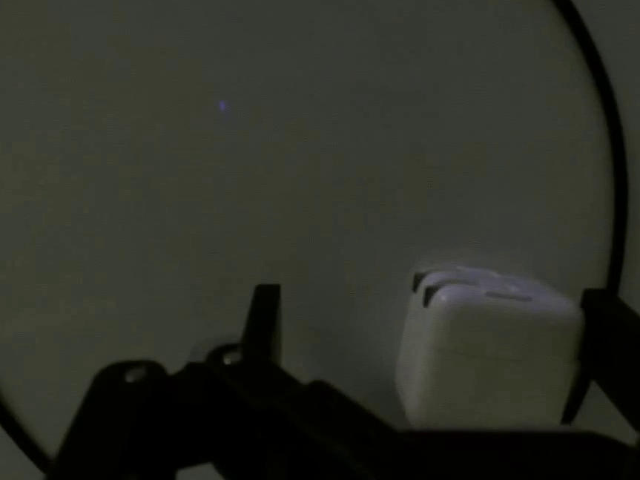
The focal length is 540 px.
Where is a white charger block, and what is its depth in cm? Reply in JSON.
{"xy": [485, 369], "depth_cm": 16.4}
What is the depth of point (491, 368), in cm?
16.3
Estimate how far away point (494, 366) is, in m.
0.163
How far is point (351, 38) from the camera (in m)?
0.162
